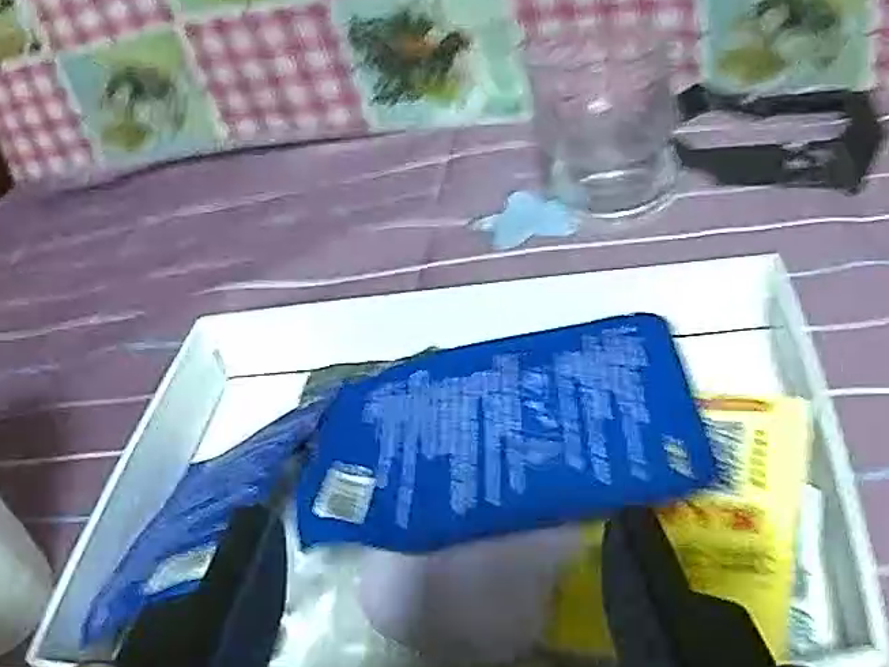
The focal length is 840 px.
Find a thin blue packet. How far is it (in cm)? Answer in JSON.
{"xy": [445, 448], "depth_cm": 26.3}
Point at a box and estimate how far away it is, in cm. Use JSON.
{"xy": [241, 368], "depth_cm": 41.2}
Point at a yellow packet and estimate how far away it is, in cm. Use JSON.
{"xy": [733, 534], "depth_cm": 22.6}
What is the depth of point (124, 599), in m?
0.253
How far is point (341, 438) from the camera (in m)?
0.284
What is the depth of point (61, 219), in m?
0.672
